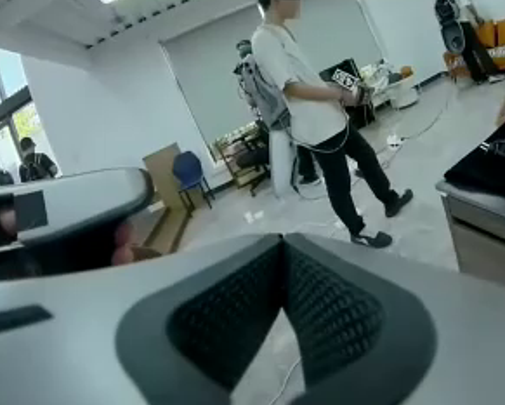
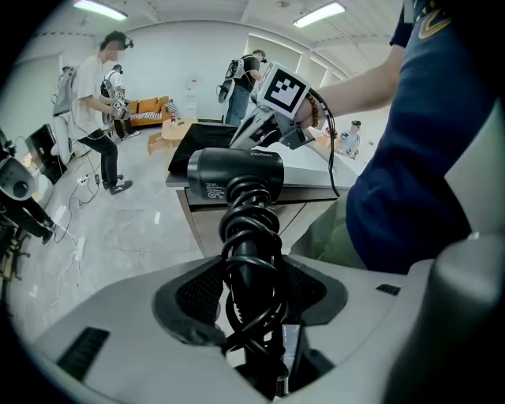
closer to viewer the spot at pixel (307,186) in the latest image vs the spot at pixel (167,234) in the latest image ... spot at pixel (307,186) in the latest image
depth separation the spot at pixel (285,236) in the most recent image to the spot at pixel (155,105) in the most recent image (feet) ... 4.3
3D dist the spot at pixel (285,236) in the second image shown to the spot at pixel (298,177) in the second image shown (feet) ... 1.3
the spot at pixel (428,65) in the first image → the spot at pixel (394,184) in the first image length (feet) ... 11.4
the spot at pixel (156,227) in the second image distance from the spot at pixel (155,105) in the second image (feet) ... 10.1
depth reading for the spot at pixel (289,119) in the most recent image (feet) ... 0.5
